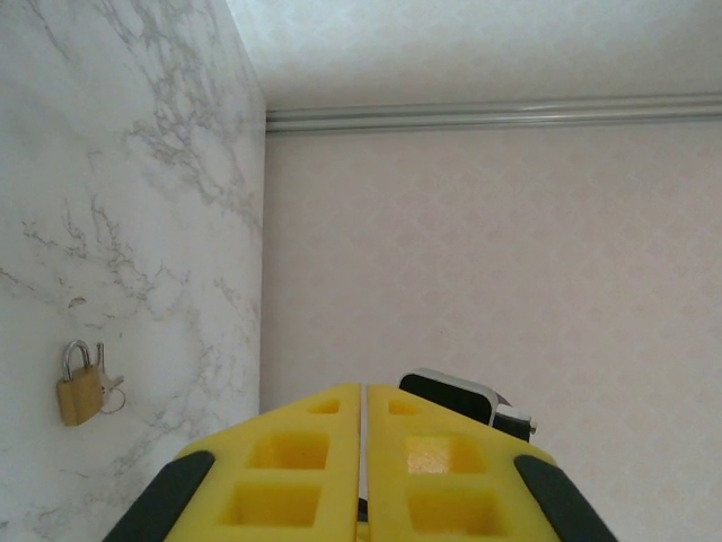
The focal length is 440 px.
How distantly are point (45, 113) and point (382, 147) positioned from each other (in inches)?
23.56

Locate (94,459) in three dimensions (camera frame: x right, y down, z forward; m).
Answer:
(-0.154, 0.110, 0.253)

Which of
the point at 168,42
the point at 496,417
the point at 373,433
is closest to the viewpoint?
the point at 373,433

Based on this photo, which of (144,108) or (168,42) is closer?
(144,108)

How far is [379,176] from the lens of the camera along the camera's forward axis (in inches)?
29.92

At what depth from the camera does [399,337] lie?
70.4cm

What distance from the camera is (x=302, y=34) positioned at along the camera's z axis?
0.586 metres

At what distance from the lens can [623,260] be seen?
723 millimetres

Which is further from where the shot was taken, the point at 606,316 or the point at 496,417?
the point at 606,316

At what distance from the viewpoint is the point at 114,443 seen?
274mm

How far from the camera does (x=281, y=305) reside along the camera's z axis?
0.714 meters

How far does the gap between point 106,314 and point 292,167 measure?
53.6 centimetres

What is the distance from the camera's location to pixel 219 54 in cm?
50.0

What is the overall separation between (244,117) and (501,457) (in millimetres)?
608

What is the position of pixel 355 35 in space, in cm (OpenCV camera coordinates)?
(-0.5, -31.4, 59.0)

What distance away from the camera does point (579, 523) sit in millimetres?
50

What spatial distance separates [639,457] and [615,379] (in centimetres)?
11.7

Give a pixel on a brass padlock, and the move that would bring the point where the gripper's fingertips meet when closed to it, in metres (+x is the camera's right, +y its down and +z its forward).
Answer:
[79,390], offset (-0.148, 0.034, 0.135)
